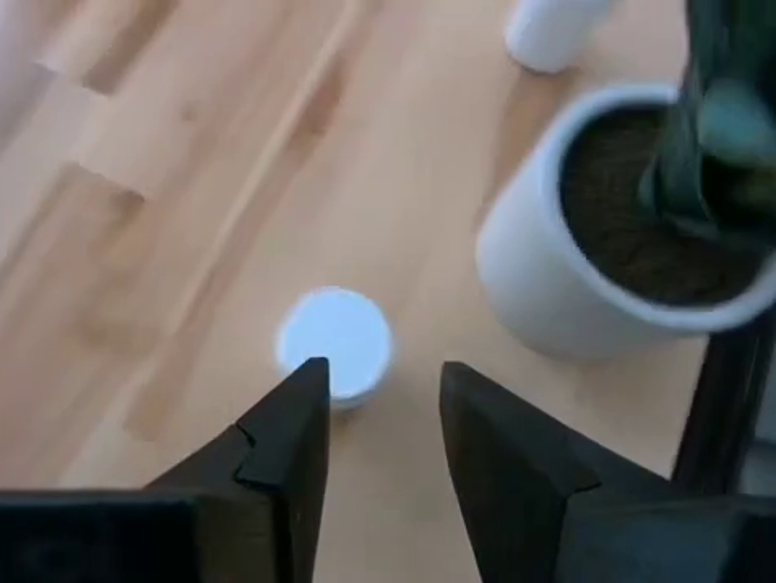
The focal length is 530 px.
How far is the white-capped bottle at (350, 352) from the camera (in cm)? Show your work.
Physical size ≈ 3.7 cm
Endpoints: (289, 312), (384, 374)
Size in the image = sqrt((384 - 289)^2 + (374 - 312)^2) = 113 px
Depth = focal length * physical size / size in the image = 530 * 3.7 / 113 = 17.4 cm
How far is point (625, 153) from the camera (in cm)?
19.4
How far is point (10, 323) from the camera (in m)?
0.23
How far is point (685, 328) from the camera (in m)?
0.18
